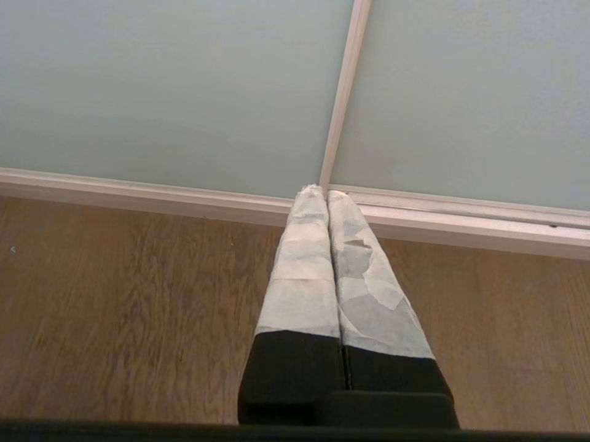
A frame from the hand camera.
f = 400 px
Prompt: If I drew a straight line from the door at 106,80 to the light strip at 344,93, how long would it be? (Unit: millimeters) Leave out the unit.
Response: 290

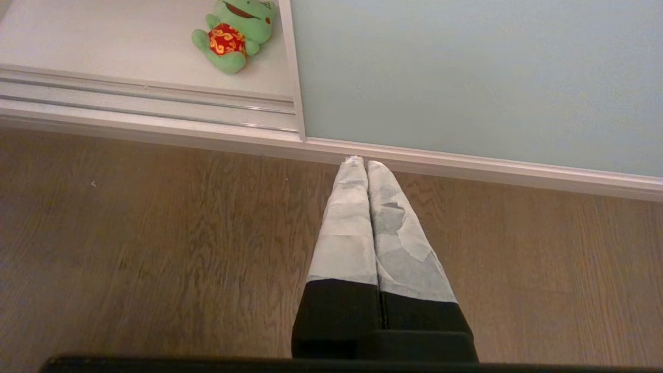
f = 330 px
Prompt: If I drew a straight line from the green frog at 235,33 to the point at 441,188, how long would it be? (Unit: millimeters) Leave out the unit.
Response: 522

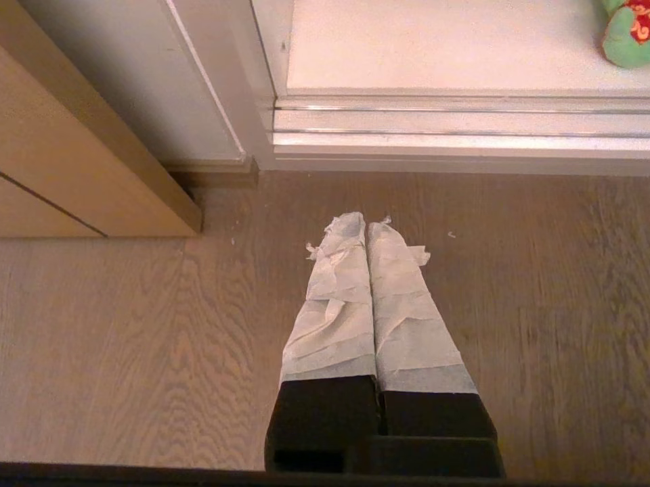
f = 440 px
Prompt: If I drew a straight line from the point at 49,212 to the wooden side panel at 21,135, how long would it be? (Unit: millimeters) Leave out the unit.
Response: 215

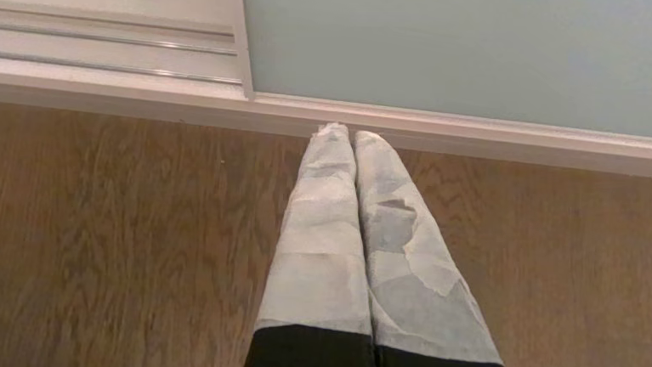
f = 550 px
Prompt: If I drew a straight line from the point at 116,59 to the point at 446,167, how long would it be? (Unit: millimeters) Leave out the unit.
Response: 439

